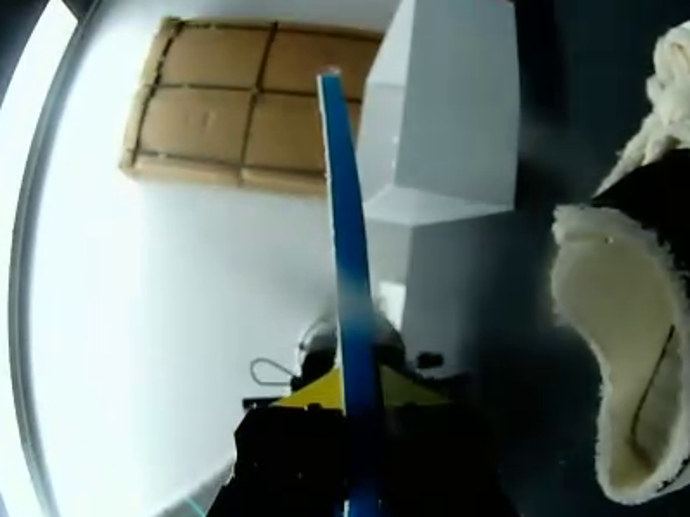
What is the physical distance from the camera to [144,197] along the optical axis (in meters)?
1.50

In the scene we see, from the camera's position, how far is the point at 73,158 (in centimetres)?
146.6

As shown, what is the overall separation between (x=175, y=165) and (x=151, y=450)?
1401 mm

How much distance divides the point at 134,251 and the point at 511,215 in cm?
161.5

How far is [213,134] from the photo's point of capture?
56.23 inches

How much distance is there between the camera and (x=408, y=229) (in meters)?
1.58

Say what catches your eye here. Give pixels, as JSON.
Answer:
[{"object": "thin blue sheet", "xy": [339, 263]}]

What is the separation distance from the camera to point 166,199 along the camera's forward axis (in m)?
1.51

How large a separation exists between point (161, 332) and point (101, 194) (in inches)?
28.77

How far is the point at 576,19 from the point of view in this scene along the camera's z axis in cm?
24.6

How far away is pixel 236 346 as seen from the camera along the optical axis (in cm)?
153.2

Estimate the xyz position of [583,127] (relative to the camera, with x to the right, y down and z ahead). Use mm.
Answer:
(207, -112, 254)

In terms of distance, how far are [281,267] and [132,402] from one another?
3.390 ft

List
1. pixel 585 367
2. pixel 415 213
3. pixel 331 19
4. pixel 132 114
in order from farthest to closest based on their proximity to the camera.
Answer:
1. pixel 331 19
2. pixel 132 114
3. pixel 415 213
4. pixel 585 367

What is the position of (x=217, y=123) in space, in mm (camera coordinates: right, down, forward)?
(-554, -568, 1428)

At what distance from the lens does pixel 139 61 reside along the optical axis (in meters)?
1.49

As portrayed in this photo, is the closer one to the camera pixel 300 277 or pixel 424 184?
pixel 424 184

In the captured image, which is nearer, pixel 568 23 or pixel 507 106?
pixel 568 23
